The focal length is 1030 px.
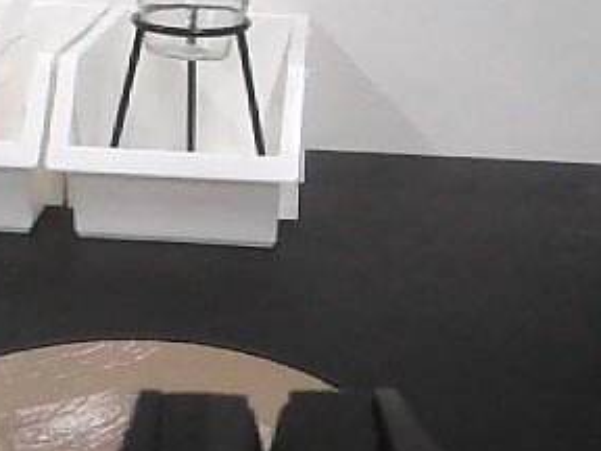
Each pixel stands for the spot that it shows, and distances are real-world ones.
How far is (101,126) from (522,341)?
310 mm

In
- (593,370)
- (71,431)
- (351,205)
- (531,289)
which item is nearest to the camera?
(71,431)

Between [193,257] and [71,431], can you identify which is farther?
[193,257]

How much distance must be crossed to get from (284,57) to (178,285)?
0.199m

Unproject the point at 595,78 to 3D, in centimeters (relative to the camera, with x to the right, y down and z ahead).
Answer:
(23.5, -11.8, 83.2)

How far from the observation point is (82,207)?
64.8cm

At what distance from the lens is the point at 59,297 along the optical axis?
58.2 centimetres

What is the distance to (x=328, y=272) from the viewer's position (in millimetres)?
631

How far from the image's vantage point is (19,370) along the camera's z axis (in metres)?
0.417

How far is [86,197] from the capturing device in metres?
0.643

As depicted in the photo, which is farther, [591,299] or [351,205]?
[351,205]

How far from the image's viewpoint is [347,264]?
25.28 inches

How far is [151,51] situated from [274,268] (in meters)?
0.176

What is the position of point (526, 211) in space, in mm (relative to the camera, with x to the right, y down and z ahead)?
(160, -10, 741)

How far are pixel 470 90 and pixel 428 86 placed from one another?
3.4 cm

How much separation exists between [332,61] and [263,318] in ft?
1.055

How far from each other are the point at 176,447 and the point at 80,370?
1.093 ft

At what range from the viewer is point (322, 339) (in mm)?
553

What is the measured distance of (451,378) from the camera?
0.522m

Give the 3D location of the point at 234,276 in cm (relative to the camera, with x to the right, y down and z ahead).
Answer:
(-4.0, 3.1, 61.8)

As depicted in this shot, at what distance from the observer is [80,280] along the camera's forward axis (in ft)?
1.975

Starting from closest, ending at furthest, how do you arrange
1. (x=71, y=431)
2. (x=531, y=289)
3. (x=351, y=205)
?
(x=71, y=431) < (x=531, y=289) < (x=351, y=205)

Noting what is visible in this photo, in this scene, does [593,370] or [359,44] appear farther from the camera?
[359,44]
